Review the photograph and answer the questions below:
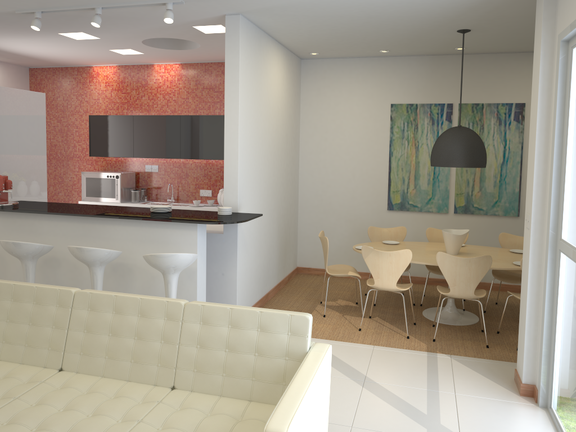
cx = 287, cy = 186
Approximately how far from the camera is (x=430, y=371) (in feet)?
13.9

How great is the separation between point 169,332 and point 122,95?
19.7 ft

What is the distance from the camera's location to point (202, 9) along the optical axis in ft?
15.8

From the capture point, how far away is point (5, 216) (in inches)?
200

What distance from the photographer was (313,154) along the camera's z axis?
7.36 m

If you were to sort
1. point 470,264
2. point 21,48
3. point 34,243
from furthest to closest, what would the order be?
point 21,48
point 470,264
point 34,243

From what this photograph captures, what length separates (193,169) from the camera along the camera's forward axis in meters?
7.89

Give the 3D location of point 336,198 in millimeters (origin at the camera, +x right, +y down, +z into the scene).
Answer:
(714, 171, 7307)

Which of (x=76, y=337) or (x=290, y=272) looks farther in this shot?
(x=290, y=272)

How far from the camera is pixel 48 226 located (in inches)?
195

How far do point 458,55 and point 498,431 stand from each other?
4.89m

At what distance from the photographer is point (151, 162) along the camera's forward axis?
8096 mm

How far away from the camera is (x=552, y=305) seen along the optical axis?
11.8 feet

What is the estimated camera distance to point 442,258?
4.84 m

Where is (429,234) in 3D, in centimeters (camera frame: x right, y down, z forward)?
(181, 61, 638)

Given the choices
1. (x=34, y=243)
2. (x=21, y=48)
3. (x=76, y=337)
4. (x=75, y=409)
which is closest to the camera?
(x=75, y=409)

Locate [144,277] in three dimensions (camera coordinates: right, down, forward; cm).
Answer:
(-136, 85, 470)

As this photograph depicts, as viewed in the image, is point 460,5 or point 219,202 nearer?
point 460,5

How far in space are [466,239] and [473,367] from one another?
2176mm

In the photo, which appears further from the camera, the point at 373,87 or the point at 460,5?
the point at 373,87

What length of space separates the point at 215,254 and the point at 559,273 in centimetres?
315

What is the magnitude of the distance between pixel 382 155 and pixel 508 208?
5.99 feet

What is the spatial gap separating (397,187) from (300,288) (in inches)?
78.0
